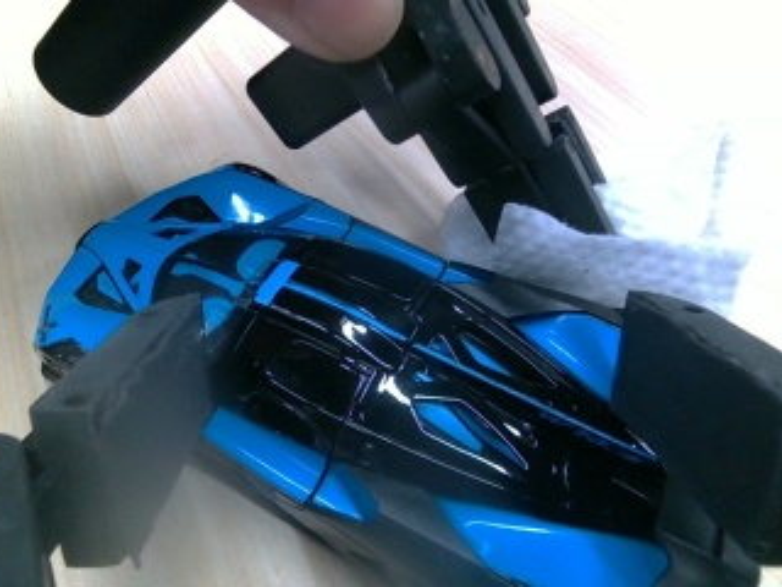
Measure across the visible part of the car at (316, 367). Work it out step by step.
Actual size ≈ 13.6 cm
Edges: (65, 268), (661, 503)
Apparent size = √((661 - 65)² + (503 - 268)²) = 641 px
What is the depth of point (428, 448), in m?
0.09
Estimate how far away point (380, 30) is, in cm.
7.9
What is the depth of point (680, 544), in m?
0.08
